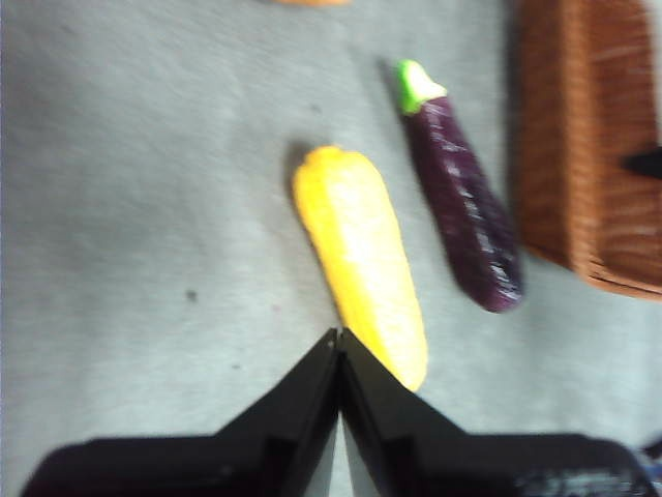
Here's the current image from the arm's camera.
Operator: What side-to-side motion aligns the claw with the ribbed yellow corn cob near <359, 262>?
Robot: right by 10 mm
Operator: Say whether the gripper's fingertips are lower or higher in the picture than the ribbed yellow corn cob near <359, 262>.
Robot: lower
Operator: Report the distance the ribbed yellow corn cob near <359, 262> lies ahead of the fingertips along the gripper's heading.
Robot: 94 mm
